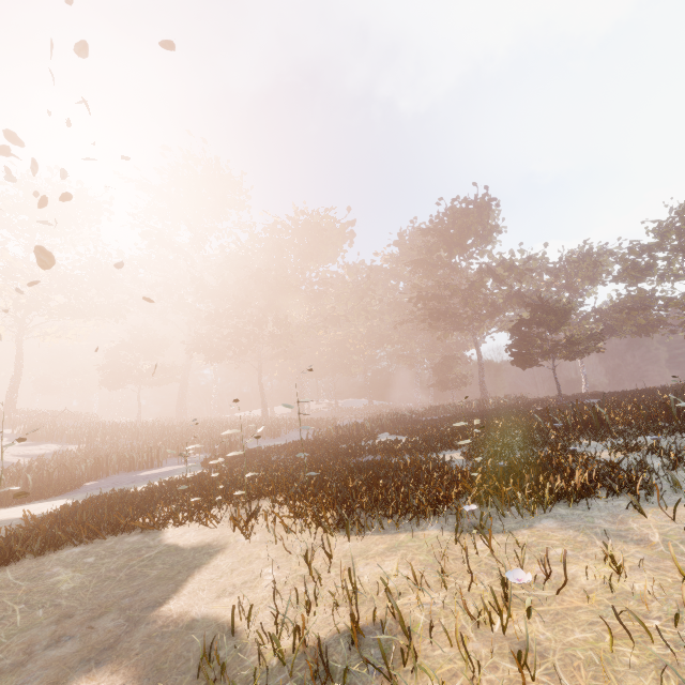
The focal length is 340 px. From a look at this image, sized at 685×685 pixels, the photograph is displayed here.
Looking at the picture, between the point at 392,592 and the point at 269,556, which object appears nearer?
the point at 392,592

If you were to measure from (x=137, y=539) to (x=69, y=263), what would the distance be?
52021mm

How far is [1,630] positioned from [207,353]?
43.3m

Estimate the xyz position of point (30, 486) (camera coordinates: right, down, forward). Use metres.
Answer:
(-12.60, 5.82, 13.84)

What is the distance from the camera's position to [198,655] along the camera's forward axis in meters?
3.40

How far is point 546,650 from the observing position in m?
2.62

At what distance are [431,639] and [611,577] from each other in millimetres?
1876

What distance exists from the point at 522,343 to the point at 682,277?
2248 cm

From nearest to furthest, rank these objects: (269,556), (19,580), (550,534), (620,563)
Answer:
(620,563) → (550,534) → (269,556) → (19,580)

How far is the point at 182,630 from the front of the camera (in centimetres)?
380

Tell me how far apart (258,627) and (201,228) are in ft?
187

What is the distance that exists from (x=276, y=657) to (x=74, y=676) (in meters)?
2.08

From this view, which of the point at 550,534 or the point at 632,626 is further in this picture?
the point at 550,534

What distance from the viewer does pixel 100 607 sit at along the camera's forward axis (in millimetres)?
4422

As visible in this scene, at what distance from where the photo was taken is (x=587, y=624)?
9.09 ft

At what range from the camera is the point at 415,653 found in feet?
8.84

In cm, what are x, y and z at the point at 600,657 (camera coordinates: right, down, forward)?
(174, 212, 230)

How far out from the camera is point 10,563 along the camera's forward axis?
5836 millimetres

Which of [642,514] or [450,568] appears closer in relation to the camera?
[450,568]

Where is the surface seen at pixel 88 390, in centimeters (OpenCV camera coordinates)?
(-4388, 822, 5912)

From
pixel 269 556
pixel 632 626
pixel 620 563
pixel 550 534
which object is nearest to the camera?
pixel 632 626

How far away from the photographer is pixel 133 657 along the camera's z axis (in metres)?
3.52

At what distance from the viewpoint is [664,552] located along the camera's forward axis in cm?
351
